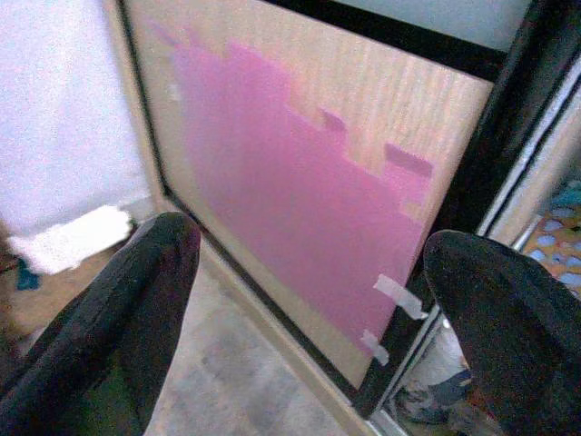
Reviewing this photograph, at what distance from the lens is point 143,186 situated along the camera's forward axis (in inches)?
41.89

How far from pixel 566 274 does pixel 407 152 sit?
15.90 inches

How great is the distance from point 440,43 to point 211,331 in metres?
0.767

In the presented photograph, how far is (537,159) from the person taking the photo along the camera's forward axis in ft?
0.976

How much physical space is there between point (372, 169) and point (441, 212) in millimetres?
86

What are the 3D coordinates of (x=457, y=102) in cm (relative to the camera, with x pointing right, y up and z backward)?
(13.4, 9.3, -29.8)

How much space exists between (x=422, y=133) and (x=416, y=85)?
0.137 feet

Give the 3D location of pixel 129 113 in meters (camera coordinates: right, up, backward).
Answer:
(-0.409, 0.258, -0.920)

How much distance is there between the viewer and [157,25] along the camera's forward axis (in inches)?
26.43

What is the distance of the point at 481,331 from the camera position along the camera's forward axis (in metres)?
0.079

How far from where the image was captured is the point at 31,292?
0.835m

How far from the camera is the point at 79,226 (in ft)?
3.068

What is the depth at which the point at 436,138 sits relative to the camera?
0.326 meters

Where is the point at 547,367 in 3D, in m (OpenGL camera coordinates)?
(0.042, -0.025, -0.061)

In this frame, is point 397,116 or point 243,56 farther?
point 243,56

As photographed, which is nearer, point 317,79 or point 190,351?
point 317,79

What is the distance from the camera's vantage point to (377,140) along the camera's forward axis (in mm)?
377

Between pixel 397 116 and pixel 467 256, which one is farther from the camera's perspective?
pixel 397 116

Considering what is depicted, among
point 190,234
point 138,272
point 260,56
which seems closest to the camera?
point 138,272

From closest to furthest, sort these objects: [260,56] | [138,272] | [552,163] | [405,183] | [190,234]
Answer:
[138,272]
[190,234]
[552,163]
[405,183]
[260,56]

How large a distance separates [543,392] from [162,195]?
106.5 cm

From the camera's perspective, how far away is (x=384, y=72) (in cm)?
33.9

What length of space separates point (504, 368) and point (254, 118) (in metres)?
0.507
